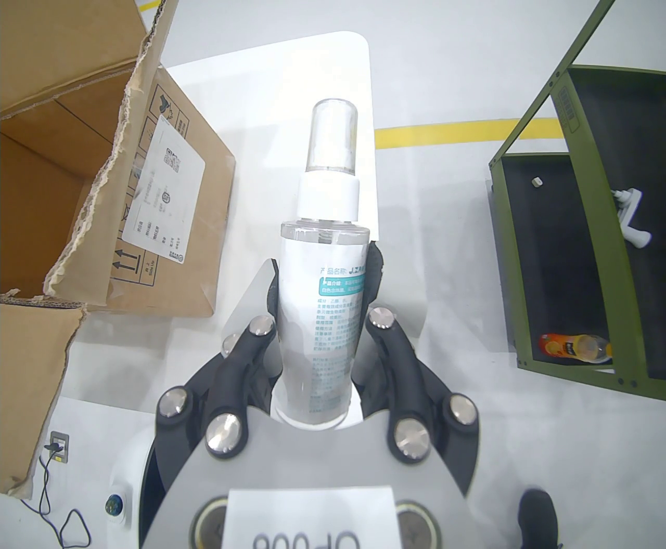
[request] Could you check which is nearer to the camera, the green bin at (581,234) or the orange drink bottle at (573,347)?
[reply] orange drink bottle
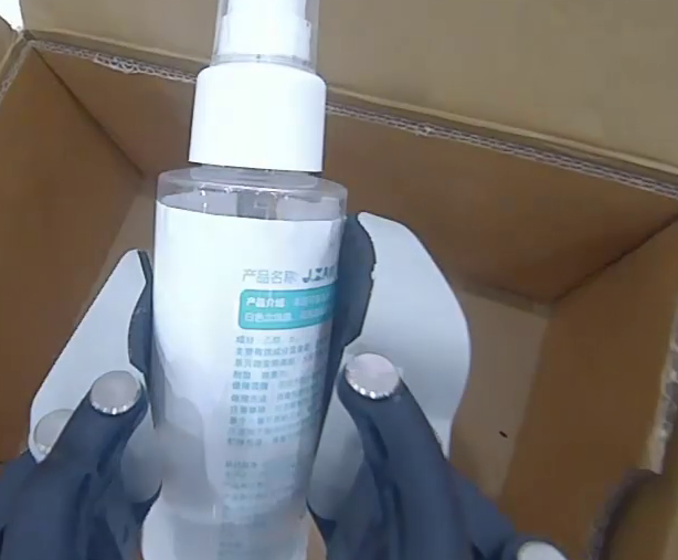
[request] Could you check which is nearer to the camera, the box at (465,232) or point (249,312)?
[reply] point (249,312)
